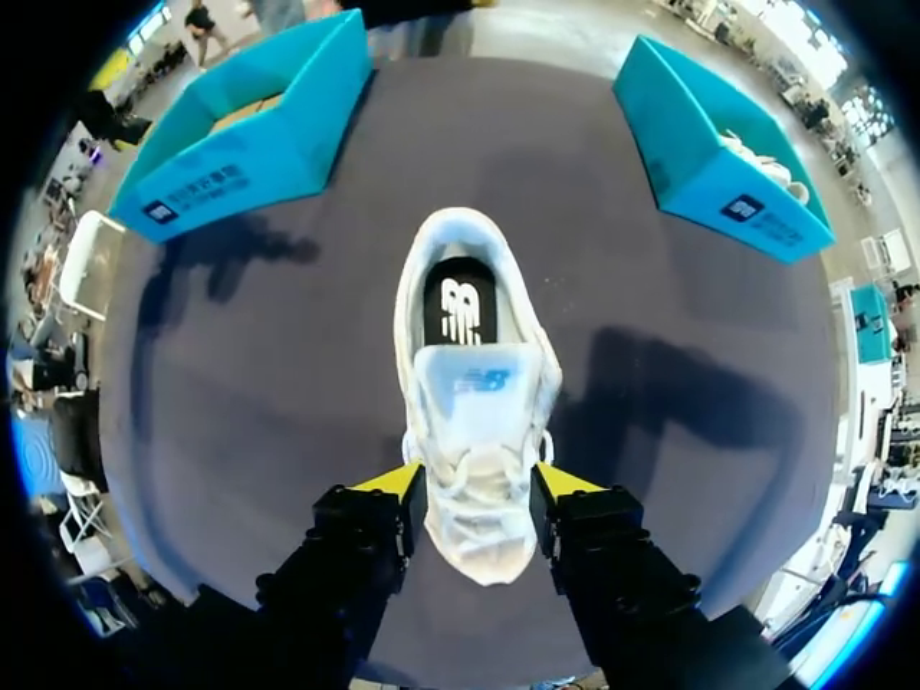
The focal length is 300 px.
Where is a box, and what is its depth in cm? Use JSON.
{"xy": [716, 190], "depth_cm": 23.4}
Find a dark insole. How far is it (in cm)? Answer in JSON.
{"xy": [462, 305], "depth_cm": 23.3}
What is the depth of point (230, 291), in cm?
25.8
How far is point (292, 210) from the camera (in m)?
0.274
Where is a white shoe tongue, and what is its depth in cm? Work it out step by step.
Position in the image: (477, 388)
Edge pixels: (425, 400), (534, 398)
Apparent size = sqrt((534 - 425)**2 + (400 - 398)**2) = 109 px
True size ~ 5.6 cm
Depth = focal length * true size / apparent size = 300 * 5.6 / 109 = 15.4 cm
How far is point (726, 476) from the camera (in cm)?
27.2
